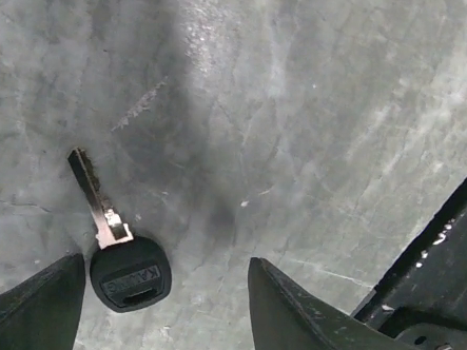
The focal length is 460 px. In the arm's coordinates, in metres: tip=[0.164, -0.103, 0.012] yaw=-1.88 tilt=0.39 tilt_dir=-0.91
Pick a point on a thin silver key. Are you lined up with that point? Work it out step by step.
Thin silver key: at (114, 234)
Spot straight below the gripper: (162, 258)
Gap right in the image ≈ -0.015 m
Gap up in the image ≈ 0.011 m
Image right, in the arm's axes = (cos(yaw), sin(yaw)) = (cos(-1.88), sin(-1.88)) = (-0.304, -0.953)
Image up, in the arm's axes = (-sin(yaw), cos(yaw)) = (0.953, -0.304)
Move = gap right * image right + gap up * image up = -0.015 * (-0.304, -0.953) + 0.011 * (0.953, -0.304) = (0.015, 0.011) m
Target = tip + move = (0.164, -0.103) + (0.015, 0.011) = (0.179, -0.092) m
Length of the move = sqrt(0.015^2 + 0.011^2) = 0.019 m
Lined up (within 0.02 m)? 0.019 < 0.02, so yes
